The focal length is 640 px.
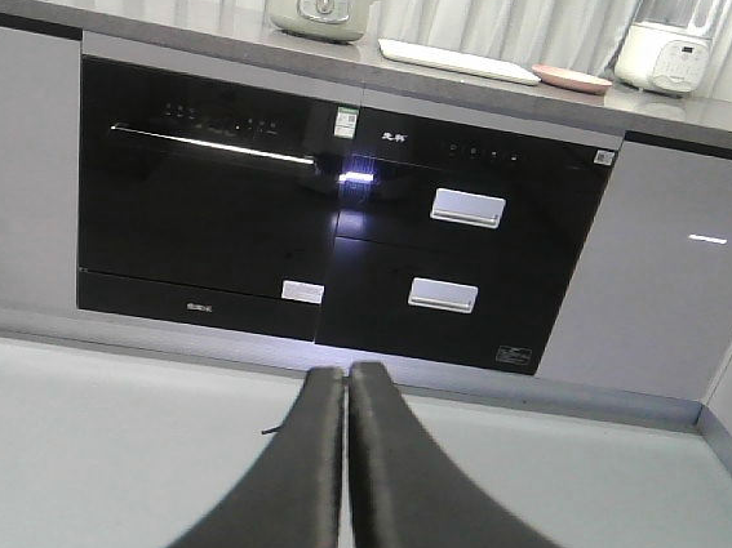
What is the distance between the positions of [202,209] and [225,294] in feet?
0.766

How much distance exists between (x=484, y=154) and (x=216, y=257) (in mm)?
671

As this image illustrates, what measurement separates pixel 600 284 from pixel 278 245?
2.621 ft

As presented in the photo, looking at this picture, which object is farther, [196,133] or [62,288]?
[62,288]

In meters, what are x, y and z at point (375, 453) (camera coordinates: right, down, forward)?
(0.001, 0.024, 0.086)

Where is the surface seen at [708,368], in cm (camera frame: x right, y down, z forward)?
(89.9, 24.7, 174.2)

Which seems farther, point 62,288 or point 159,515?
point 62,288

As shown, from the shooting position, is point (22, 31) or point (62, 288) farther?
point (62, 288)

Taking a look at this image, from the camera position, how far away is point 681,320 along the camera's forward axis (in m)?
1.667

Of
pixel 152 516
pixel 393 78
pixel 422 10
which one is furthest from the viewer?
pixel 422 10

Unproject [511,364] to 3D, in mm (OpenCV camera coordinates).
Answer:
(383, 238, 1716)

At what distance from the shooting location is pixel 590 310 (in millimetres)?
1644

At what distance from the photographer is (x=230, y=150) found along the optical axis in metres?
1.386

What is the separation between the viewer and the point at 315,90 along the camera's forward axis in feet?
4.431

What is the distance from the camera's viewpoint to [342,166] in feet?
4.696

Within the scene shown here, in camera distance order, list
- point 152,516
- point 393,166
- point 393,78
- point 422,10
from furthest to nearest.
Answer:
point 422,10 > point 393,166 > point 393,78 > point 152,516

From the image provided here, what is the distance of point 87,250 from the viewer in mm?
1484

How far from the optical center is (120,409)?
144.2 centimetres

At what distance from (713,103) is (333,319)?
1260mm

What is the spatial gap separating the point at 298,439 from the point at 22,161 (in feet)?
4.952

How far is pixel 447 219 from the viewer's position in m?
1.510

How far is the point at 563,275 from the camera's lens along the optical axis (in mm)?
1596

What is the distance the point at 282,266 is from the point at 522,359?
0.680 m
